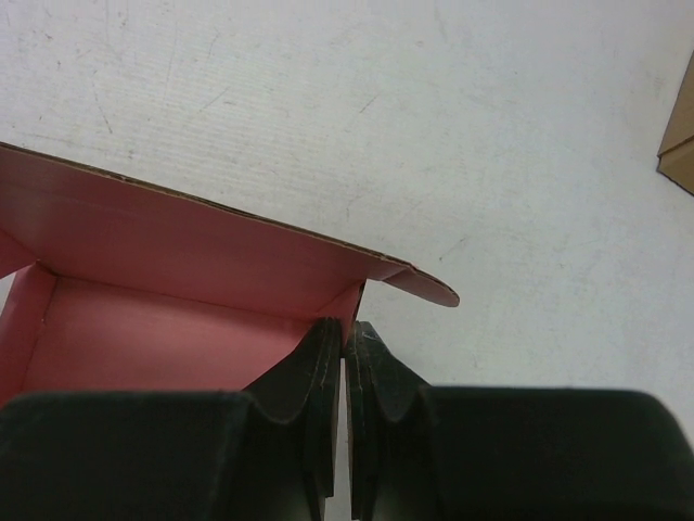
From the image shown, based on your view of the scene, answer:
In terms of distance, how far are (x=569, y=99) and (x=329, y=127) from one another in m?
0.168

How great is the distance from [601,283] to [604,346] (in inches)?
1.47

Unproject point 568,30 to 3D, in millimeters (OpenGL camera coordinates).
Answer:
(159, 162, -300)

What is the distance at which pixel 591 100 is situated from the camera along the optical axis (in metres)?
0.288

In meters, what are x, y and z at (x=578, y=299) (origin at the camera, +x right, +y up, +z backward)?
(0.137, -0.023, -0.248)

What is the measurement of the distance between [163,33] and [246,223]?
0.198 meters

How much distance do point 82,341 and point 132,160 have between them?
0.093 m

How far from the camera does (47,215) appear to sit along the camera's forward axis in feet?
0.412

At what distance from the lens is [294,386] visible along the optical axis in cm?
8.4

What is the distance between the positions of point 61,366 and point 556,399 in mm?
215

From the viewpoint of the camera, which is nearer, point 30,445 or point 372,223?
point 30,445

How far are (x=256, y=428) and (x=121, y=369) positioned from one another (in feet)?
0.606

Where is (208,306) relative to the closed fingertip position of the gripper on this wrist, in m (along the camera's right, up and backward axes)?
(-0.063, -0.004, -0.059)

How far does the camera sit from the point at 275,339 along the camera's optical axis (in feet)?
0.688

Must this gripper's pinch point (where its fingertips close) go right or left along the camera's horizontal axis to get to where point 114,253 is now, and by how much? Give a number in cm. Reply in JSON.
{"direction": "left", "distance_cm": 8.0}

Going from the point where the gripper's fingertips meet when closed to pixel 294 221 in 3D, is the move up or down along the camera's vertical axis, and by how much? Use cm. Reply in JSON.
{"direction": "up", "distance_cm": 3.8}

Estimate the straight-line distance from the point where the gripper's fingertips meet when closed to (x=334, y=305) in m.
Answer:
0.006

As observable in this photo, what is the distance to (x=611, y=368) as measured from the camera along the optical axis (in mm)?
241

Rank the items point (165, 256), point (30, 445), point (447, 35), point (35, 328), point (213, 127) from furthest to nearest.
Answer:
point (447, 35)
point (213, 127)
point (35, 328)
point (165, 256)
point (30, 445)

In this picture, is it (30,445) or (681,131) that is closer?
(30,445)

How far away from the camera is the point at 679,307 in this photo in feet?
0.851

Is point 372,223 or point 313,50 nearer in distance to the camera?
point 372,223

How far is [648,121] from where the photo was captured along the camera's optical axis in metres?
0.293

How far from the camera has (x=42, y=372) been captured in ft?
0.612

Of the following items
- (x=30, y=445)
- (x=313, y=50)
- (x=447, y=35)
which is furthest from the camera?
(x=447, y=35)

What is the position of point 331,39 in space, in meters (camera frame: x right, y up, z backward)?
(-0.008, 0.135, -0.261)

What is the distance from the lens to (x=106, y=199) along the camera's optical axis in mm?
107
